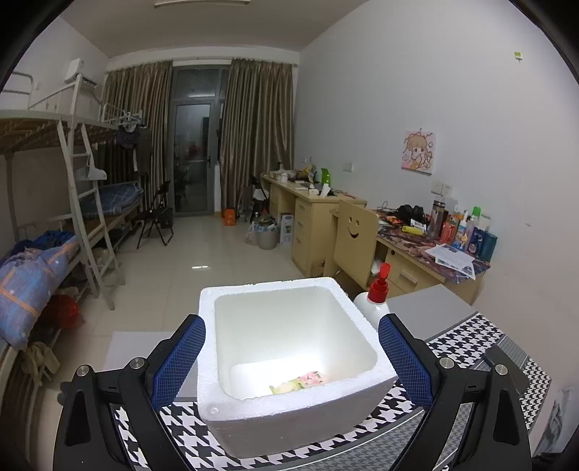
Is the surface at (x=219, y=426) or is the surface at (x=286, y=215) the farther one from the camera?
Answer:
The surface at (x=286, y=215)
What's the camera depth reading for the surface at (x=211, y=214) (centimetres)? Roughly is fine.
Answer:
368 centimeters
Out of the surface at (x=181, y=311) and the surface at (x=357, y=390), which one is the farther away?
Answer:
The surface at (x=181, y=311)
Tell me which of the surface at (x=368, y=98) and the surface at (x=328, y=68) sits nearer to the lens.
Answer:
The surface at (x=368, y=98)
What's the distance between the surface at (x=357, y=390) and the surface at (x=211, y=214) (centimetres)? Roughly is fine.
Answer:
389 centimeters
